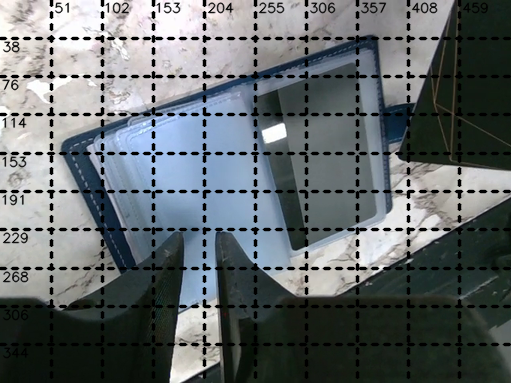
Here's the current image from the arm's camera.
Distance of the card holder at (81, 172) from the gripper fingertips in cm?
I'd put it at 5.8 cm.
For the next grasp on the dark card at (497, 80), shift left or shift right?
I'm going with right.
